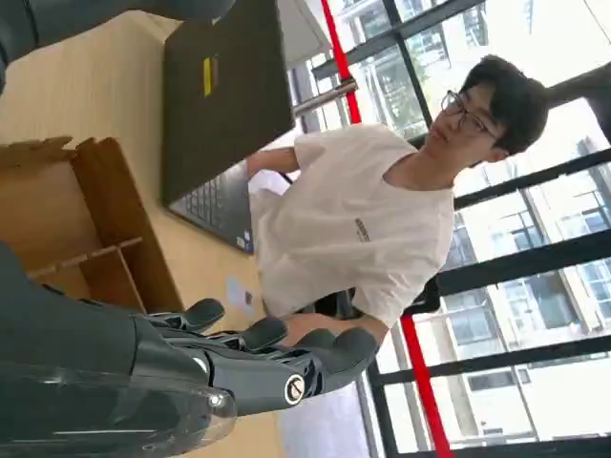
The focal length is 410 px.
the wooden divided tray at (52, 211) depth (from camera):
0.36 m.
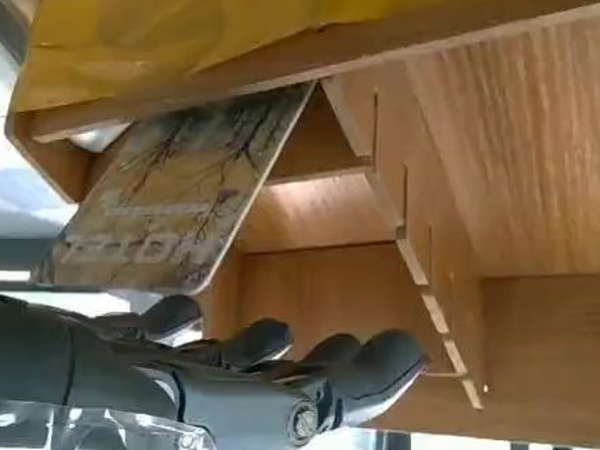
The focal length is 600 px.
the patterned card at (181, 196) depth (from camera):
0.13 m.
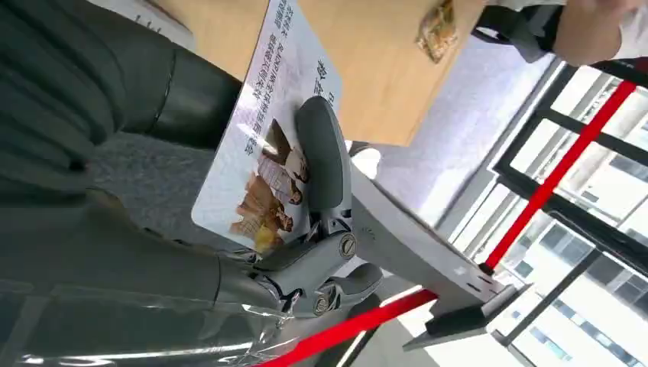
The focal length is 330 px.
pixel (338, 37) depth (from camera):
0.41 m.
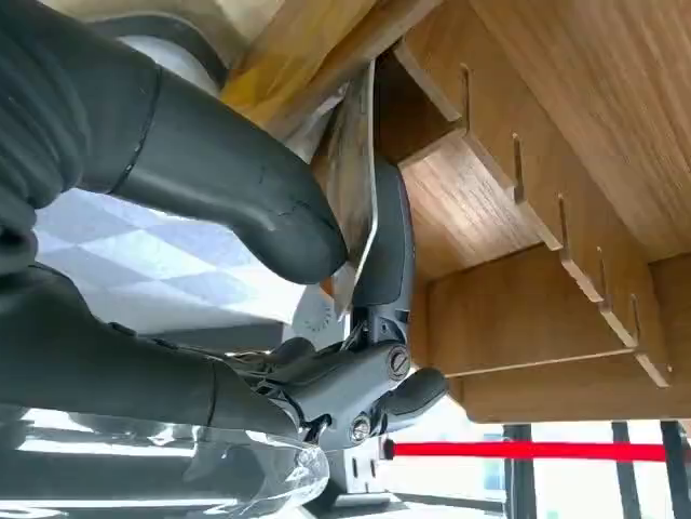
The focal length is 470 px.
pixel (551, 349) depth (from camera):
0.19 m.
